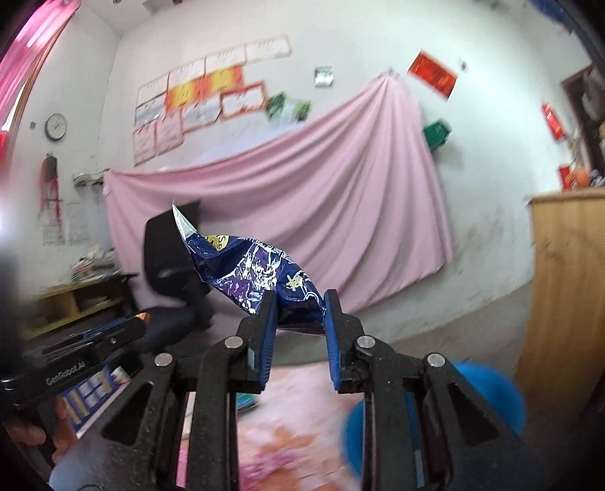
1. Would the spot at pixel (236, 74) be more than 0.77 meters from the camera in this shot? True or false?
true
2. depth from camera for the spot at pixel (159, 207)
1.13 meters
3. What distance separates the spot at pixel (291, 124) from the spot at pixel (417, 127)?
0.69 meters
